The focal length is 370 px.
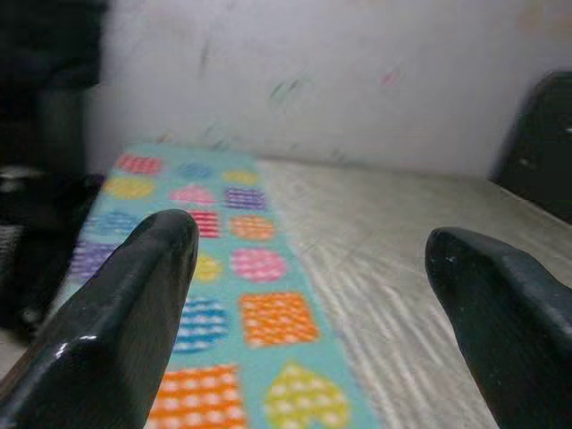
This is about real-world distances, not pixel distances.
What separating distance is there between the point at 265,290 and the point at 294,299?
63 mm

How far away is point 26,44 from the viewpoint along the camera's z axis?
0.853 metres

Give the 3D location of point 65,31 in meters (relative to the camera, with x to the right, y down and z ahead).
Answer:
(-0.546, -0.442, 0.885)

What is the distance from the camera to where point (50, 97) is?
3.017ft

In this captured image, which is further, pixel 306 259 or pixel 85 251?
pixel 306 259

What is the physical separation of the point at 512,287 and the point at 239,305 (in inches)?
26.51

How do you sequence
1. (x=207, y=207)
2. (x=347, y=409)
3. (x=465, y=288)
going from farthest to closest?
(x=207, y=207) > (x=347, y=409) > (x=465, y=288)

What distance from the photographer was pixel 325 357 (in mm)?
627

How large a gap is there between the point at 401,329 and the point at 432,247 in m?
0.693

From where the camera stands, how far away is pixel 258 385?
55.5 cm

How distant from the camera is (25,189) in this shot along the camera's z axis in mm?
1015

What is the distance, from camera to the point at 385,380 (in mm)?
609

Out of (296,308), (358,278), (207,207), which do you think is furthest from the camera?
(207,207)

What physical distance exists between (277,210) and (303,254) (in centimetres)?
22.8

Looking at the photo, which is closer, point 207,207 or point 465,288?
point 465,288

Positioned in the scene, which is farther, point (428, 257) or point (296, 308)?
point (296, 308)

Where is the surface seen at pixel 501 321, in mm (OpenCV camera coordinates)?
(41, 21, 70)

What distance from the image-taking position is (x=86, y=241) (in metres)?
0.778

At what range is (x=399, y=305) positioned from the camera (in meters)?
0.797

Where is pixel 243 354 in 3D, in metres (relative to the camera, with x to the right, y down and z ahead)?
(-0.077, 0.234, 0.605)

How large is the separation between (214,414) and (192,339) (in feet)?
0.463

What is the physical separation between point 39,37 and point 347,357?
0.983 meters

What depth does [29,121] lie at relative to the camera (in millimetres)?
926
